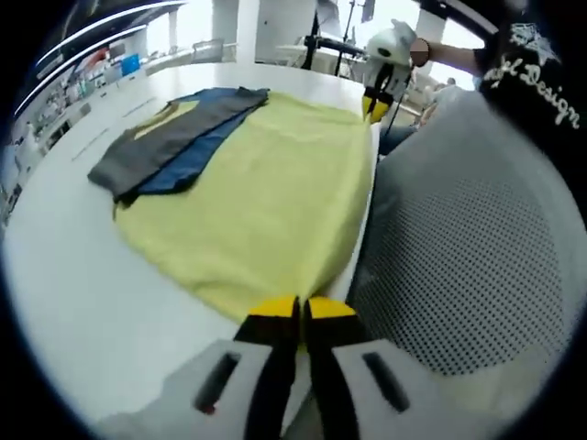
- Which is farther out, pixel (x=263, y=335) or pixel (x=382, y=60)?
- Pixel (x=382, y=60), by depth.
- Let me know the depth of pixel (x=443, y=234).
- It's about 10.7 centimeters away.
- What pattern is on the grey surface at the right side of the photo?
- It has a pattern of small dots or holes.
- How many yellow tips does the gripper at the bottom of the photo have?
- Two
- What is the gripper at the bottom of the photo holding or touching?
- Yellow-green cloth
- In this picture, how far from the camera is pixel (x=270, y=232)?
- It's 16.1 centimeters away.
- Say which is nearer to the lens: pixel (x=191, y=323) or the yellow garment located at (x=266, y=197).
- Pixel (x=191, y=323) is nearer the lens.
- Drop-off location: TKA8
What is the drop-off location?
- The drop-off location is TKA8.
